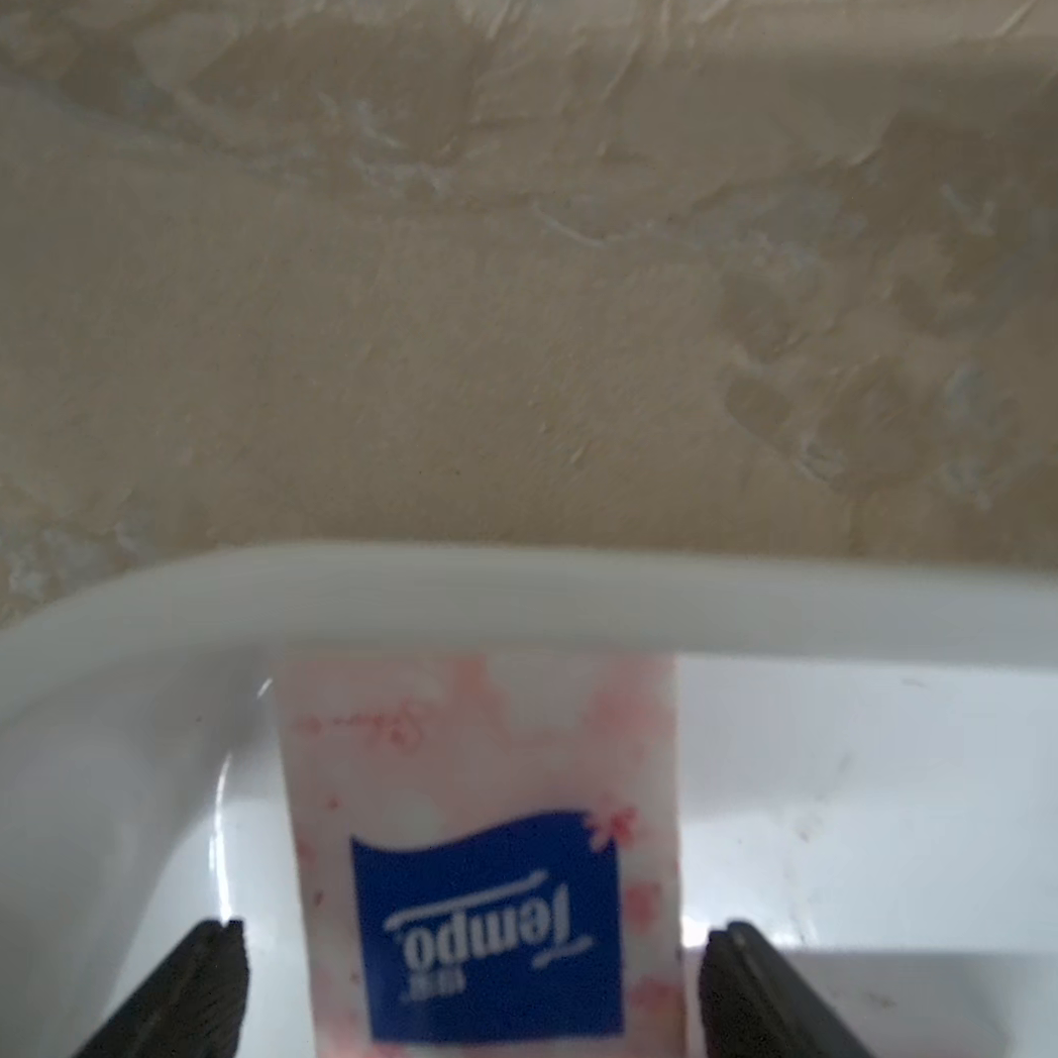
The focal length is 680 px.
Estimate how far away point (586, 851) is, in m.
0.08
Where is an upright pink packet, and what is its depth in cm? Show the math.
Position in the image: (488, 823)
Opposite edges: (306, 930), (677, 916)
Apparent size = √((677 - 306)² + (930 - 916)²) = 371 px
True size ≈ 4.5 cm
Depth = focal length · true size / apparent size = 680 · 4.5 / 371 = 8.2 cm
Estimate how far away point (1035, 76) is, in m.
0.09
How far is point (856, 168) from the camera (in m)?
0.10
